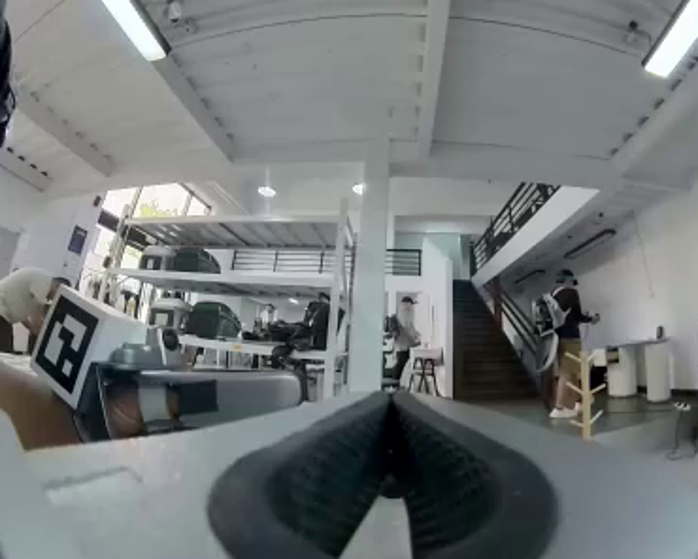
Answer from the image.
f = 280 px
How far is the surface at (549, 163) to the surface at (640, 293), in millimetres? ~2798 millimetres.
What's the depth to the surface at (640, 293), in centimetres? ~295.2 centimetres.
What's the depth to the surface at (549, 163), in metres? ~2.312 metres.
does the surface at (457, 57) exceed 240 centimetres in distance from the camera No.
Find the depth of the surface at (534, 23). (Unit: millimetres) ~1152 millimetres.
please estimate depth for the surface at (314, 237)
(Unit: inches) ~90.1 inches.
